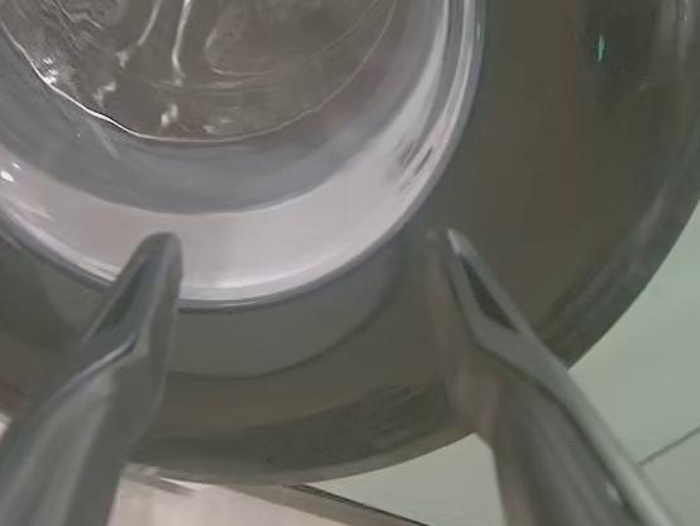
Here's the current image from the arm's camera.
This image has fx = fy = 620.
Q: Please report how much more distance separates the camera from pixel (655, 426) than from pixel (566, 477). [inches]
A: I'd say 28.1 in.
Q: Estimate the true distance between pixel (655, 426) and pixel (566, 477). [inches]
A: About 32.1 in apart.
Q: Of pixel (650, 420) and pixel (628, 355), which has the smaller depth?
A: It looks like pixel (628, 355) is nearer.
Q: Distance between pixel (642, 437) and pixel (687, 379) please
[inches]
A: Roughly 4.4 in.
Q: How far from the camera would you say pixel (642, 437) is in inches?
A: Pixel (642, 437) sits about 31.2 in away.
Q: What's the depth of pixel (687, 379) in this frame in inches?
A: That's 28.4 in.
Q: Length of the straight line joining pixel (650, 420) and pixel (628, 355) in inches?
A: Around 6.0 in.
